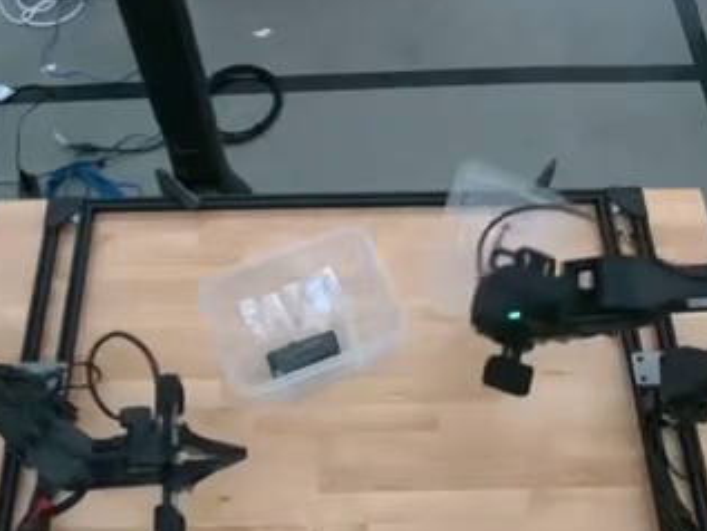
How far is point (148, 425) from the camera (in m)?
0.745
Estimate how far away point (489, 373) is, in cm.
87.5
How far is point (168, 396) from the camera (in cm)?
80.8
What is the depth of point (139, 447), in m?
0.731
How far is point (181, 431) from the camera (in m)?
0.793
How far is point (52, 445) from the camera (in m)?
0.708
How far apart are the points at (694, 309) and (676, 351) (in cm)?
21.7
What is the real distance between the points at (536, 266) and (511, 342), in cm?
10.1
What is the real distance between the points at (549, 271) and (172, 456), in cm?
51.4
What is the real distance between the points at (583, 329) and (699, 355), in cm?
25.8
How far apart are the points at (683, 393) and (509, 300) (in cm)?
31.8
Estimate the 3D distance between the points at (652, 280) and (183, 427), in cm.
52.4
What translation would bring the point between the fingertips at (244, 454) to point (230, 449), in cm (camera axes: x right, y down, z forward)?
-1.4, -0.7, -0.7
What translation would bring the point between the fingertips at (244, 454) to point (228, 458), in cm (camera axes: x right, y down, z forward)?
-1.6, 0.3, -1.2
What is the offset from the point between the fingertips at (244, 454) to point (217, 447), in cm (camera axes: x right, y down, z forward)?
-2.9, -1.0, -0.9
